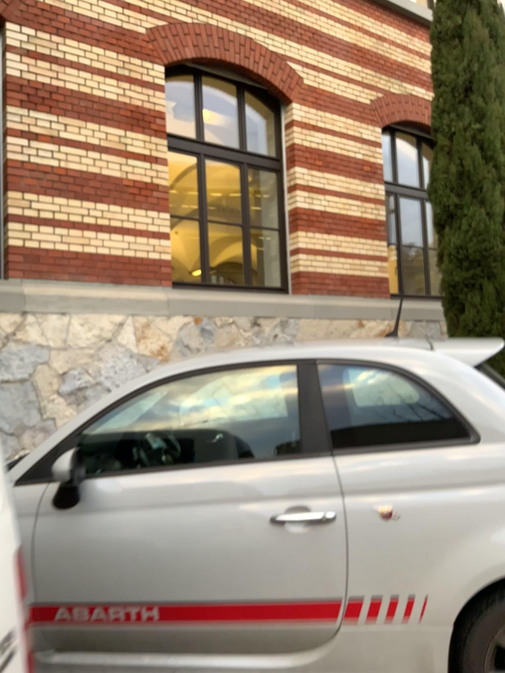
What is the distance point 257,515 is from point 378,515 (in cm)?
44

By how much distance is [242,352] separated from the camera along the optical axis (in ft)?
7.91

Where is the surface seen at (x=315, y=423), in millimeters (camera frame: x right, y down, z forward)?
(269, 394, 2365)

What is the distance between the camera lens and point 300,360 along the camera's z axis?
2303mm

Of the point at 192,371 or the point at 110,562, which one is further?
the point at 192,371

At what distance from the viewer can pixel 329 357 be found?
2287 millimetres

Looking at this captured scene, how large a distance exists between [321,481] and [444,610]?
0.59m

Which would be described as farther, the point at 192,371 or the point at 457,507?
the point at 192,371

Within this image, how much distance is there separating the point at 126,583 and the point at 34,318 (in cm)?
325

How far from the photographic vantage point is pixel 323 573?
2018mm

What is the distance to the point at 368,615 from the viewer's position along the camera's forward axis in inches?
78.3

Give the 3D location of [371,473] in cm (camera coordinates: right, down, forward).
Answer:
(44, 53, 208)

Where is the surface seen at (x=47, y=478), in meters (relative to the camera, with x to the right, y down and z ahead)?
(-0.85, 0.62, 2.35)

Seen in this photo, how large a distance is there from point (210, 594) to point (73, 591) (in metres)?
0.55

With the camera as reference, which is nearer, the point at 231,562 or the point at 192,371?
the point at 231,562

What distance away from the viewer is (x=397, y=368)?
2250mm

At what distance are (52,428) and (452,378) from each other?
3.72 metres

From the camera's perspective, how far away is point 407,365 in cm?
224

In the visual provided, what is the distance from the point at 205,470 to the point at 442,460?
88cm

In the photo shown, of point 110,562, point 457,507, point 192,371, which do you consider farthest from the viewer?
point 192,371

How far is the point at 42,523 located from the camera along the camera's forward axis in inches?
88.9

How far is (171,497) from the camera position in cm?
217

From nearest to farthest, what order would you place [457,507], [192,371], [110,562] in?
[457,507]
[110,562]
[192,371]
